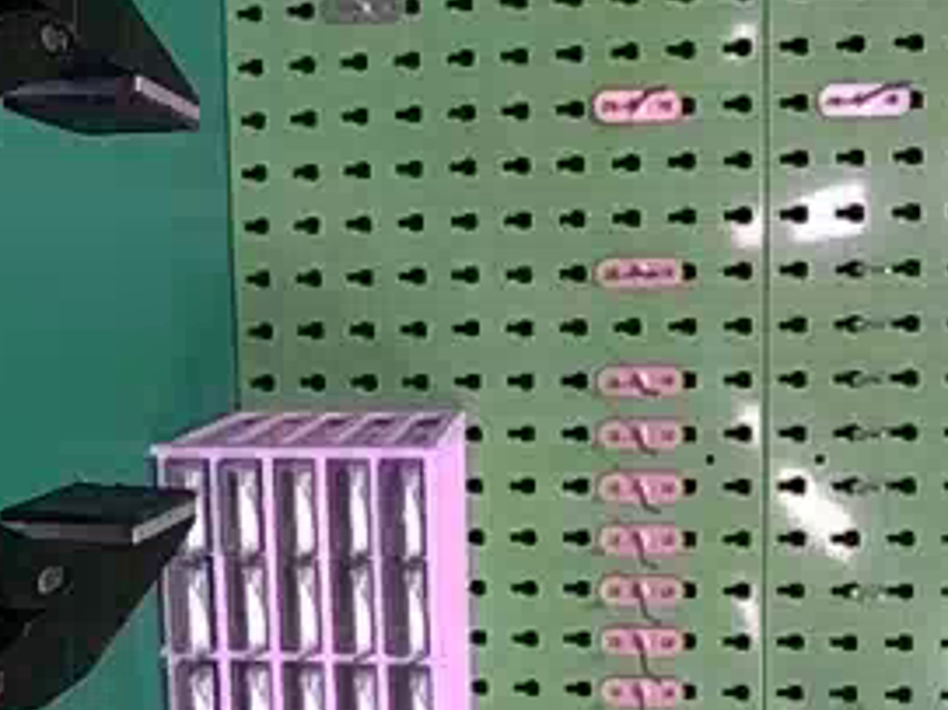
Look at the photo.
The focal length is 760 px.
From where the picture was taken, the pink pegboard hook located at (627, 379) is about 70 centimetres away.
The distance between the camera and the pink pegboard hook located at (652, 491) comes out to 70 centimetres.
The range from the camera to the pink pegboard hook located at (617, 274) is 69 centimetres.
